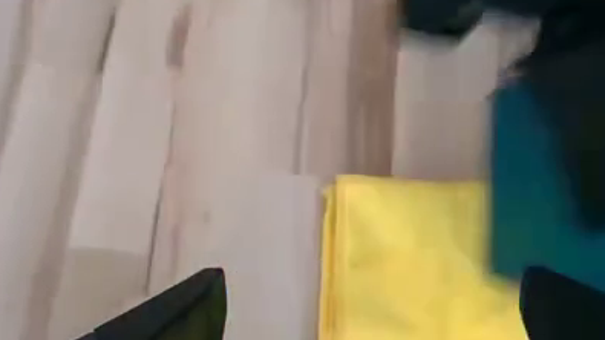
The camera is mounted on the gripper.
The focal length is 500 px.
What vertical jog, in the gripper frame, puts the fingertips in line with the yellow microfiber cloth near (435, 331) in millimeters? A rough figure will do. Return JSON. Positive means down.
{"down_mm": 101}
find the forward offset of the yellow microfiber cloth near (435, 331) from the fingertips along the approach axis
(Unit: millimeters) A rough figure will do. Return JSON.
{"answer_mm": 132}
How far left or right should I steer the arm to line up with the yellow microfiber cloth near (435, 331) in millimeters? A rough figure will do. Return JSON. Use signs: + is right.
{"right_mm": 43}
